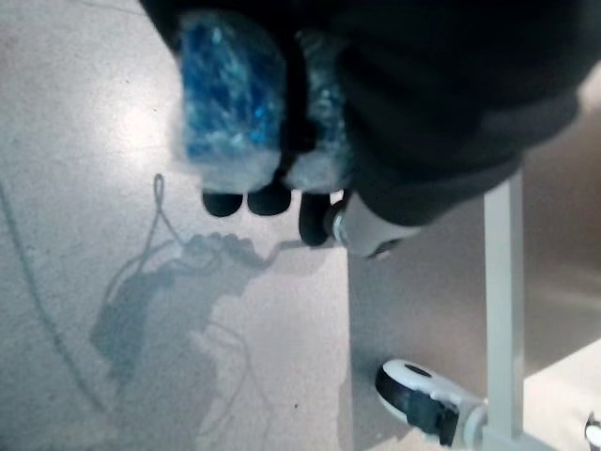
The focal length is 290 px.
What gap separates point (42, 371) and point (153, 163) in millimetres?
260

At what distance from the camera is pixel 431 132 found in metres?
0.07

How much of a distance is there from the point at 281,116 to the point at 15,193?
0.36 metres

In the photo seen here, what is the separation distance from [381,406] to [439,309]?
210 mm

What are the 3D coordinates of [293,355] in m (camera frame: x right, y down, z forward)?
(-0.019, 0.175, 0.447)

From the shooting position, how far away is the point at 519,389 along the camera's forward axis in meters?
0.36

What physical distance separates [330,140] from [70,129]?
14.50 inches

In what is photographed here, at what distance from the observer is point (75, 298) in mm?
330

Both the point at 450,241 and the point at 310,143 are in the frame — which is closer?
the point at 310,143

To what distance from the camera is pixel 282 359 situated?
0.44 metres

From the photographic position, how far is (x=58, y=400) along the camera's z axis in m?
0.33

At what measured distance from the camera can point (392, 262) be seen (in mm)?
529

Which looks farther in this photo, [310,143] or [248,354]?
[248,354]

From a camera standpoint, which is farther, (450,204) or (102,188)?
(102,188)

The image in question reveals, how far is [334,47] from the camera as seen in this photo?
0.271 ft

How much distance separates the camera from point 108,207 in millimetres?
346

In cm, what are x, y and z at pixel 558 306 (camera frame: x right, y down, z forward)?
(62.7, 16.8, 73.4)
